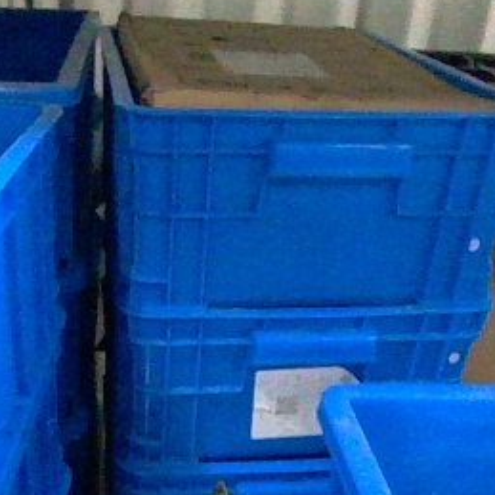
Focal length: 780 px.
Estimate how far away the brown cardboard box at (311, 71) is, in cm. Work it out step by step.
Physical span ~ 28.6 cm
Edges: (124, 59), (444, 81)
Apparent span = sqrt((444 - 124)**2 + (81 - 59)**2) = 321 px
Distance from the camera = focal length * physical span / apparent span = 780 * 28.6 / 321 = 69.5 cm
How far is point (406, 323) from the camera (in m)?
0.641
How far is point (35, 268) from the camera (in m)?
0.498
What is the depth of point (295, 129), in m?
0.552
